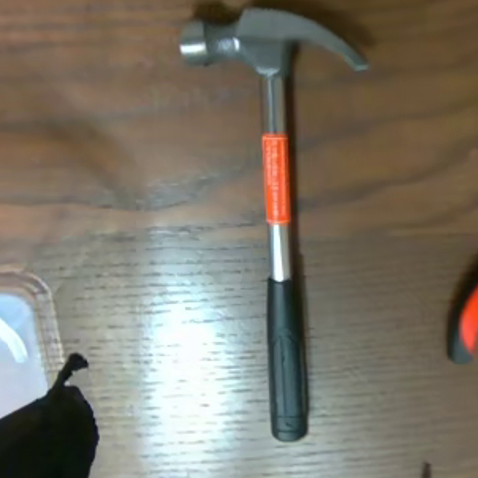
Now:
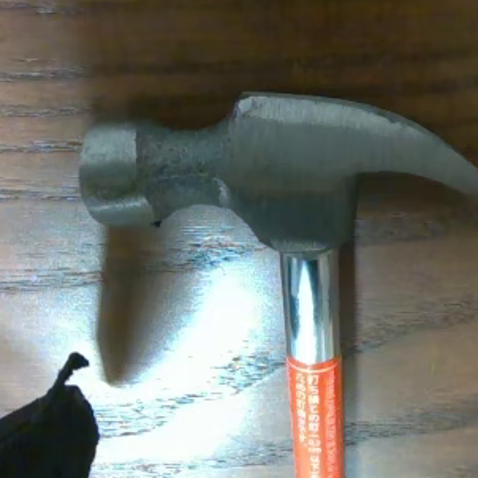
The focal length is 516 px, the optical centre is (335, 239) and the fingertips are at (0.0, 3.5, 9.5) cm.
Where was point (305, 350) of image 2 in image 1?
[270, 127]
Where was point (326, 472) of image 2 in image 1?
[281, 204]
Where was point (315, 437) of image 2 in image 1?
[275, 180]
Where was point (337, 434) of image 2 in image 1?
[287, 184]
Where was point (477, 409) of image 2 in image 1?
[361, 189]
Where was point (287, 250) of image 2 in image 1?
[262, 74]
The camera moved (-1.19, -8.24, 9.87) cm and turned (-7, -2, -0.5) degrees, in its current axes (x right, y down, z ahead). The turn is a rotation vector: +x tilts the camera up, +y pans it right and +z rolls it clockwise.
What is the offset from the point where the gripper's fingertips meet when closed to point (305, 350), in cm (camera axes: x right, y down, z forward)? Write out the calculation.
In image 1: (270, 127)
Lens distortion: small
With the camera's turn undone = (270, 127) rotated by (7, 2, 0.5) degrees = (288, 59)
Disparity in y = 59 - 350 = -291 px
Pixels from centre = 59 - 239 = -180 px
Depth = (focal length × move down - pixels from centre × move ahead) / disparity = (516 × (-8.24) - (-180) × 9.87) / (-291) = (-4251.84 - (-1776.6)) / (-291) = -2475.24 / (-291) = 8.5 cm
Right of the camera = (x - centre x) × depth / focal length = (305 - 335) × 8.5 / 516 = -0.5 cm
Down from the camera = (y - centre y) × depth / focal length = (350 - 239) × 8.5 / 516 = 1.8 cm
Offset = (right, down, depth) - fingertips = (-0.5, 1.8, 8.5) - (0.0, 3.5, 9.5) = (-0.5, -1.7, -1.0) cm
Between the fingers? no
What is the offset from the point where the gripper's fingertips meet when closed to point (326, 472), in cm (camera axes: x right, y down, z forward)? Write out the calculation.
In image 1: (281, 204)
Lens distortion: small
With the camera's turn undone = (281, 204) rotated by (7, 2, 0.5) degrees = (299, 140)
Disparity in y = 140 - 472 = -332 px
Pixels from centre = 140 - 239 = -99 px
Depth = (focal length × move down - pixels from centre × move ahead) / disparity = (516 × (-8.24) - (-99) × 9.87) / (-332) = (-4251.84 - (-977.13)) / (-332) = -3274.71 / (-332) = 9.9 cm
Right of the camera = (x - centre x) × depth / focal length = (326 - 335) × 9.9 / 516 = -0.2 cm
Down from the camera = (y - centre y) × depth / focal length = (472 - 239) × 9.9 / 516 = 4.5 cm
Offset = (right, down, depth) - fingertips = (-0.2, 4.5, 9.9) - (0.0, 3.5, 9.5) = (-0.2, 1.0, 0.4) cm
Between the fingers? maybe
